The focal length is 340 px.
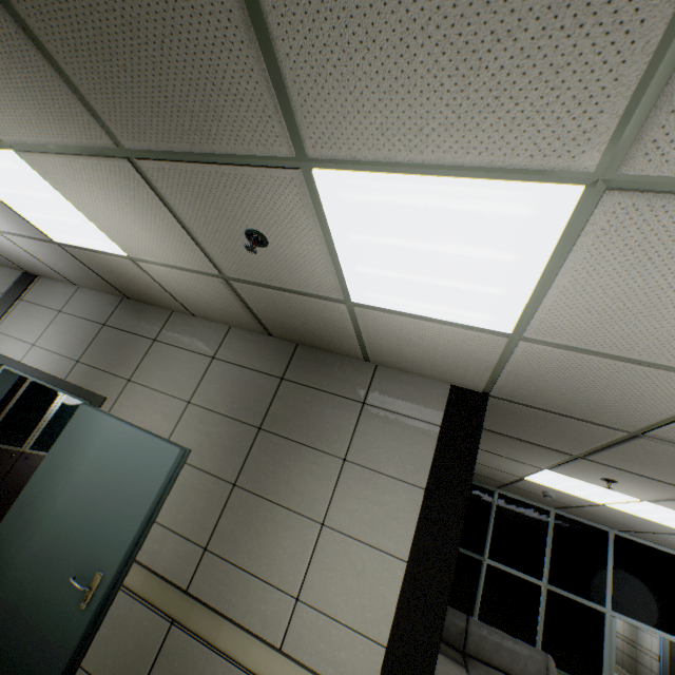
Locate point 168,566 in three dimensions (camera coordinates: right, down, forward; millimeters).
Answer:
(-1313, 1779, 2617)

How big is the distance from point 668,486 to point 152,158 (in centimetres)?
475

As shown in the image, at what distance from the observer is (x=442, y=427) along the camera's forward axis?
104 inches

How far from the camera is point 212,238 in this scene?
6.91ft

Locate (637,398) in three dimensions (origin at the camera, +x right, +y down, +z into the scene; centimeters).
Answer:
(175, 35, 197)

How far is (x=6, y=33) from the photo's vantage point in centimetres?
130

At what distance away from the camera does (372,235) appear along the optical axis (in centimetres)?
156

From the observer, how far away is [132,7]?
1.05m

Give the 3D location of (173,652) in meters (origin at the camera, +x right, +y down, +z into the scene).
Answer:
(-1.14, 2.20, 2.35)

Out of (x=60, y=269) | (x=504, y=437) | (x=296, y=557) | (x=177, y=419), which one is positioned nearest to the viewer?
(x=296, y=557)

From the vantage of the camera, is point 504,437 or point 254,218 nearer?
point 254,218

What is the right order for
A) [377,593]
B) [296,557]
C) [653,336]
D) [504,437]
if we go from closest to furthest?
[653,336] < [377,593] < [296,557] < [504,437]

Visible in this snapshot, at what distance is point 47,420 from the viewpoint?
4.77 metres

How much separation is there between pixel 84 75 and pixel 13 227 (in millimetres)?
2869

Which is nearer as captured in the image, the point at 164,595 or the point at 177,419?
the point at 164,595

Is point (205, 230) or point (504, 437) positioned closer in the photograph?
point (205, 230)

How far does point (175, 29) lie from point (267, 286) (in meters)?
1.51

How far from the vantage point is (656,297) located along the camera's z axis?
1299 millimetres

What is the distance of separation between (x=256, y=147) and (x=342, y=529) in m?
2.49

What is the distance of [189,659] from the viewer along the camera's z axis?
232cm

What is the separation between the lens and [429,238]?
145 cm

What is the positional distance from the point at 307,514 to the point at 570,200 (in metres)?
2.53

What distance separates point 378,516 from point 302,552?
2.02 feet
